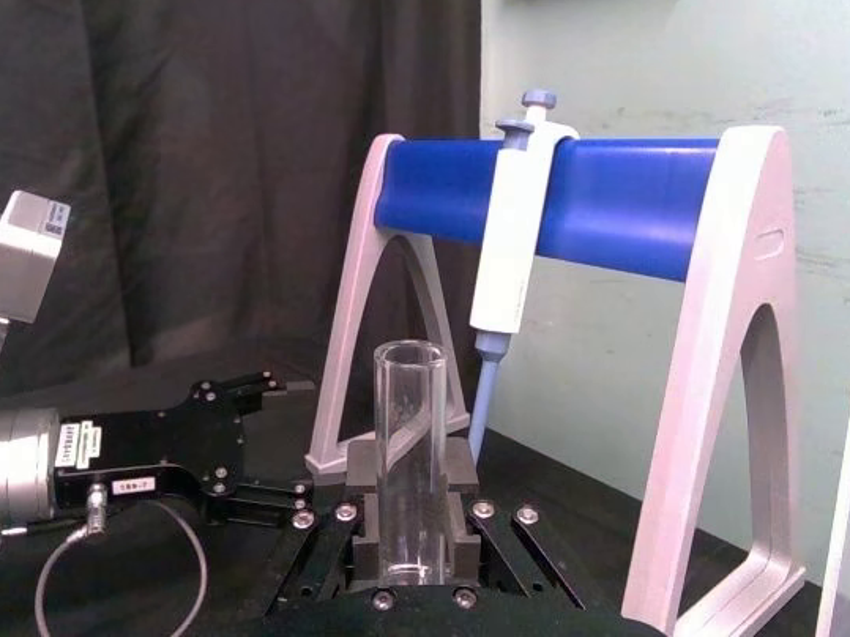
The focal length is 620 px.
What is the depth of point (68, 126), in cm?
66.6
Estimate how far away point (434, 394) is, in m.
0.138
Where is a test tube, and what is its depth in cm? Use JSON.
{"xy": [410, 368], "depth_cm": 13.7}
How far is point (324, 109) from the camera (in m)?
0.819
